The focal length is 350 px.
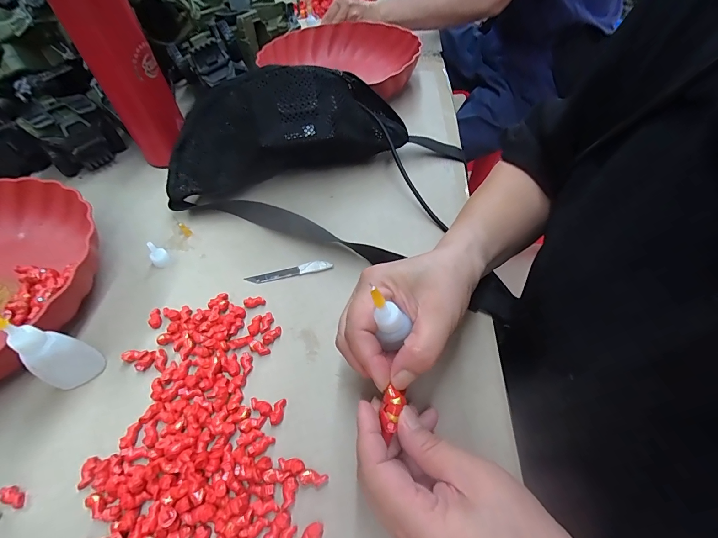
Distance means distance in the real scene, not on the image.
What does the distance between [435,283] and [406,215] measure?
0.538 ft

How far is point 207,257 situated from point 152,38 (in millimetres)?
366

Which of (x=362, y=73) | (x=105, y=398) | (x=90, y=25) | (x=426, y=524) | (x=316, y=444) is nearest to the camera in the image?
(x=426, y=524)

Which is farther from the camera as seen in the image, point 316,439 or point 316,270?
point 316,270

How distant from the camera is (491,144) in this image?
83.1cm

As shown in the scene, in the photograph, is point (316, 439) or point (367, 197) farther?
point (367, 197)

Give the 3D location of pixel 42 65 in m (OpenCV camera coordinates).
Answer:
(-0.378, -0.243, 0.423)

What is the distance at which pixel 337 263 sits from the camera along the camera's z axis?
338mm

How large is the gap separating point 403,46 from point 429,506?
0.64 meters

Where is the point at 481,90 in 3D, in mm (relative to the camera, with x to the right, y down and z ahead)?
(317, -461, 914)

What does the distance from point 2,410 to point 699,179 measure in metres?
0.46

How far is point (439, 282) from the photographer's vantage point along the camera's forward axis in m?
0.23

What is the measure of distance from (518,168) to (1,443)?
0.47 m

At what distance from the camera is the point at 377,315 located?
0.22 metres

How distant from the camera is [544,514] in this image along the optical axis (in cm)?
17.9

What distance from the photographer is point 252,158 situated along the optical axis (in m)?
0.37

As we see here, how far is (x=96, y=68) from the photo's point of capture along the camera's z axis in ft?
1.26

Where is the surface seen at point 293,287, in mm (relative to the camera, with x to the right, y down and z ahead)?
(-60, 17, 329)

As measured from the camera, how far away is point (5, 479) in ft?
0.79

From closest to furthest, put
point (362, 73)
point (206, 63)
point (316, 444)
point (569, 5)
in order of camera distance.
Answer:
point (316, 444) < point (206, 63) < point (362, 73) < point (569, 5)

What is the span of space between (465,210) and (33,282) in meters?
0.41

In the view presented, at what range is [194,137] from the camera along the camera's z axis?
36.0 centimetres
